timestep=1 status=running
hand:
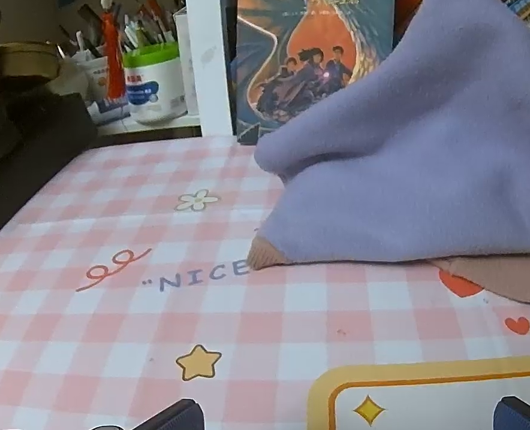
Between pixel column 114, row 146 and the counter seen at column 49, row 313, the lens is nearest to the counter seen at column 49, row 313.
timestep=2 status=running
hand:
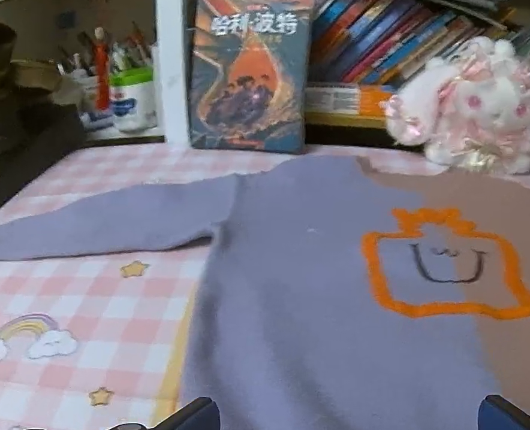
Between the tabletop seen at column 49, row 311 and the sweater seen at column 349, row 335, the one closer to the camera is the sweater.
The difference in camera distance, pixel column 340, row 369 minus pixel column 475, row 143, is -0.29 m.
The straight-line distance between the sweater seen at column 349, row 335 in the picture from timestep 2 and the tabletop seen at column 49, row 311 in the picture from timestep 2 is 0.25 m.
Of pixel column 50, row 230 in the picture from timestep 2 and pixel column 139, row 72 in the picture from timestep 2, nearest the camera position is pixel column 50, row 230 in the picture from timestep 2.
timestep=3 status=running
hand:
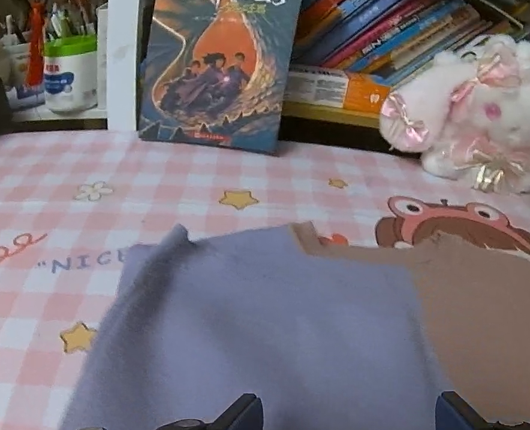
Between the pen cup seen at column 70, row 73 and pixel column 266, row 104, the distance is 0.30 m.
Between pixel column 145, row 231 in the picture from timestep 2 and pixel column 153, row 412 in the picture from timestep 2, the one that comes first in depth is pixel column 153, row 412 in the picture from timestep 2.
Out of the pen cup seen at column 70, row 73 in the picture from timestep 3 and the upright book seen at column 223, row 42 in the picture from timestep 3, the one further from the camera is the pen cup.
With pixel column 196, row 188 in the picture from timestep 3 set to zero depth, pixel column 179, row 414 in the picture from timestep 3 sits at -0.24 m.
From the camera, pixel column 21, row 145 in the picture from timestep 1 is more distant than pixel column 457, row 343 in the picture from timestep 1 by 0.25 m.
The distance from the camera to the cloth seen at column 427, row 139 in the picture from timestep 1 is 0.30 m.
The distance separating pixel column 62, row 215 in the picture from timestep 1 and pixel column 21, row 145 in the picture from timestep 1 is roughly 0.14 m.
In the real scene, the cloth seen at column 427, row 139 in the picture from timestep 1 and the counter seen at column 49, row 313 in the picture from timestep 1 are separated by 0.29 m, point to point.
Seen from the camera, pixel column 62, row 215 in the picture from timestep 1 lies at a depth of 0.42 m.
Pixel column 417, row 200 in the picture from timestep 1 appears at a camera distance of 0.29 m.
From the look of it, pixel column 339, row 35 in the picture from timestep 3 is 0.56 m from the camera.
